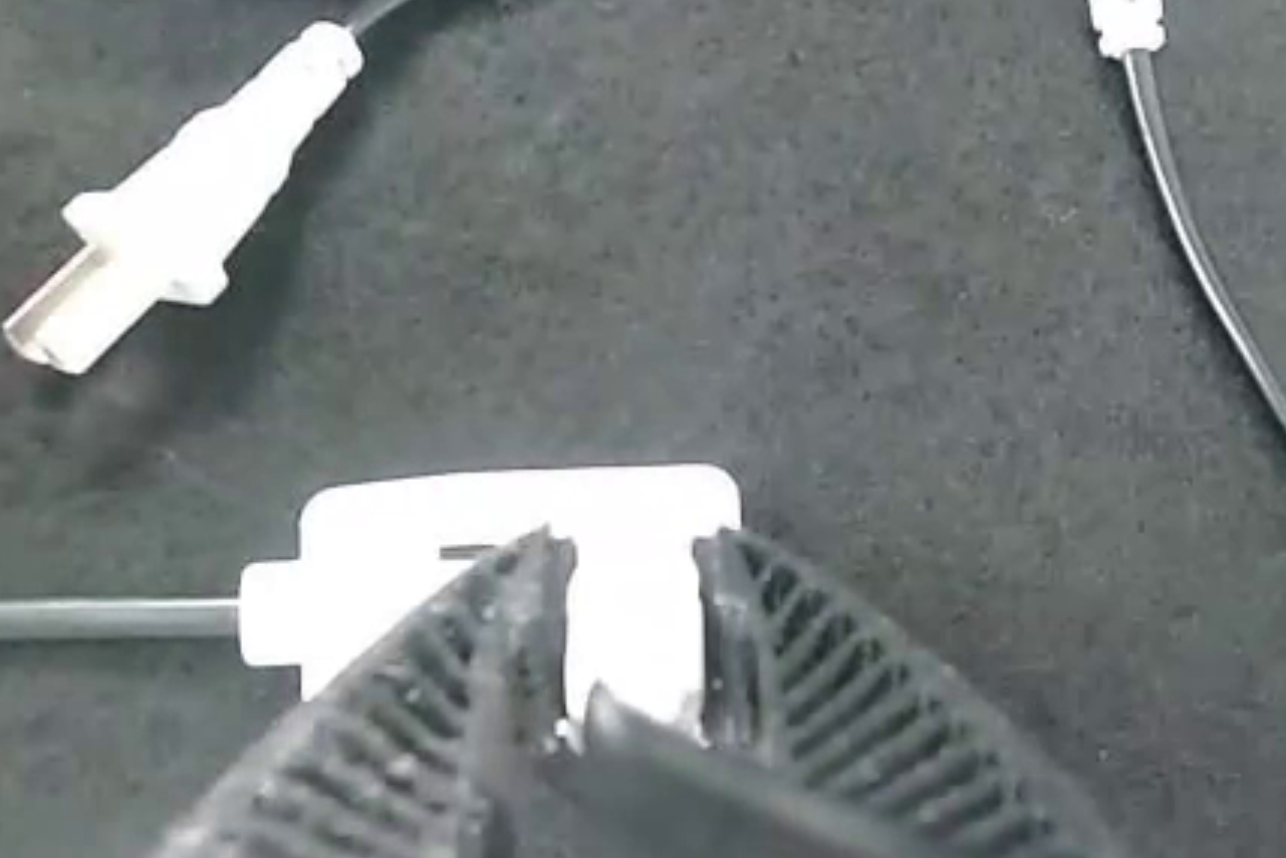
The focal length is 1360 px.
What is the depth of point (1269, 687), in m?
0.186
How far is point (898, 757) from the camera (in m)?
0.096
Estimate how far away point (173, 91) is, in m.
0.172
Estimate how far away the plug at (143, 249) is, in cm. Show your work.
Actual size ≈ 4.3 cm
Endpoints: (11, 346), (316, 124)
Apparent size = √((316 - 11)² + (346 - 124)²) = 377 px
Depth = focal length × actual size / apparent size = 1360 × 4.3 / 377 = 15.5 cm
